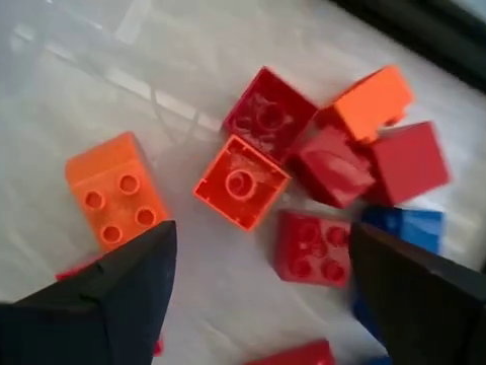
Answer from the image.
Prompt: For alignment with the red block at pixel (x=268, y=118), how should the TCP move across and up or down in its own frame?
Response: 0.6 cm right, then 3.1 cm up

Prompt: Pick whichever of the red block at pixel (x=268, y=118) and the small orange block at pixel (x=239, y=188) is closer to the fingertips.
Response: small orange block

